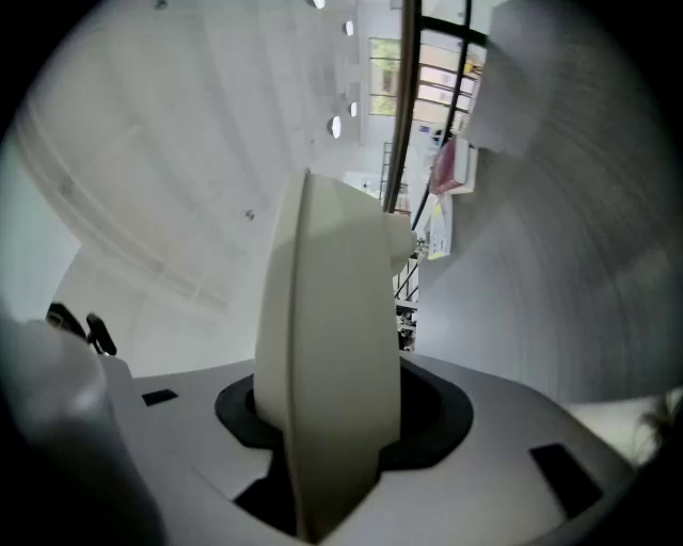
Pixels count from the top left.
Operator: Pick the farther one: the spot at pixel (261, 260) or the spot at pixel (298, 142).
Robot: spot at pixel (298, 142)
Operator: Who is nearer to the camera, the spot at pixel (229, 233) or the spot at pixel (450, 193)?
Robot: spot at pixel (450, 193)
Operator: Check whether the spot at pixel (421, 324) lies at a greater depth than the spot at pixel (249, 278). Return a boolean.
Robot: False
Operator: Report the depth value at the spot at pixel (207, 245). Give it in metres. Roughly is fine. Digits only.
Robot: 2.2
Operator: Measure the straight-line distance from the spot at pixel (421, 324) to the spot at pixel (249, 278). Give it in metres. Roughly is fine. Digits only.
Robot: 3.1
